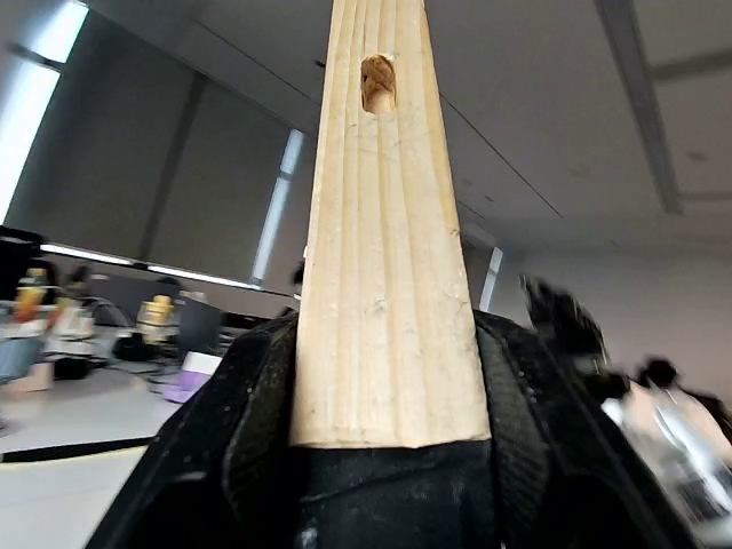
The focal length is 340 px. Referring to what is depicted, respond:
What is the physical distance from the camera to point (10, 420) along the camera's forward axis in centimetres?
56.6

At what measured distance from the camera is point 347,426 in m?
0.07

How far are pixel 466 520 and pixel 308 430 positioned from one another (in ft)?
0.11

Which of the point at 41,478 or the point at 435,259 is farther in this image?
the point at 41,478

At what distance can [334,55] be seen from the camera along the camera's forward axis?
0.12m

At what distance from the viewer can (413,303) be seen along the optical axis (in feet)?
0.26

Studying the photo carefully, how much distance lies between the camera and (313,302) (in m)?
0.08

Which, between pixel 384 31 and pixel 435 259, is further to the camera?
pixel 384 31

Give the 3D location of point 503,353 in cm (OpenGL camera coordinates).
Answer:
(2.4, -1.1, -6.7)

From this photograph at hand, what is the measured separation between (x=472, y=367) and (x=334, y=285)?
0.121 ft

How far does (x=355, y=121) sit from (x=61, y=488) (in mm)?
619

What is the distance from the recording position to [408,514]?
6.4cm

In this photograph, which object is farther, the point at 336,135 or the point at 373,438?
the point at 336,135

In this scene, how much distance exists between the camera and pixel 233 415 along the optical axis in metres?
0.06

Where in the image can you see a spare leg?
(384, 230)

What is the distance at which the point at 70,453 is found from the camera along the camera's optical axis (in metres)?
0.53

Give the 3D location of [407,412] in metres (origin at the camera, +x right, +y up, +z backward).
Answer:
(0.006, -0.023, -0.070)

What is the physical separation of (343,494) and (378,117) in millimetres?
99
